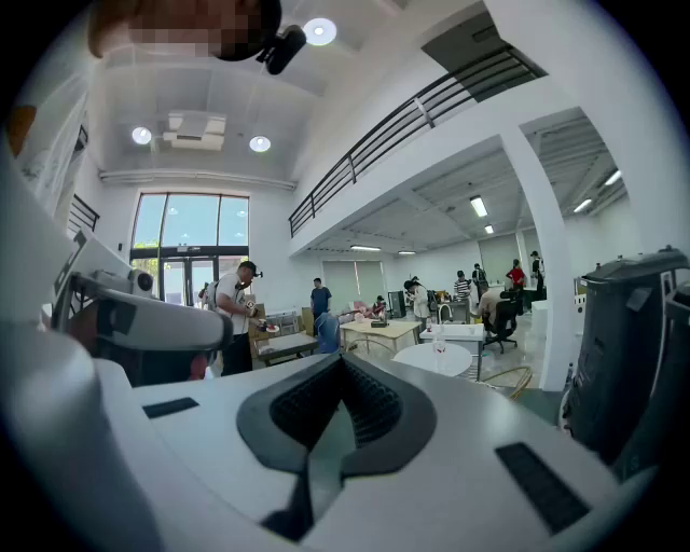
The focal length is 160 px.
(1) Depth reading at the surface at (322, 145)? A rough figure will do. Spell it out.
Solution: eleven feet
(2) How far back from the lens is the surface at (465, 286)? A rough figure will do. Spell it out.
Solution: twelve feet
(3) is the surface at (284, 222) closer than 8.3 feet to the camera
(yes/no)
Solution: no
(4) What distance separates the surface at (270, 274) from the camera? A rough figure will do. Spell it out.
Solution: fourteen feet
(5) Checking: how far is the surface at (270, 274) from the surface at (412, 138)? A rough figure will do. Spell it out.
Solution: fourteen feet
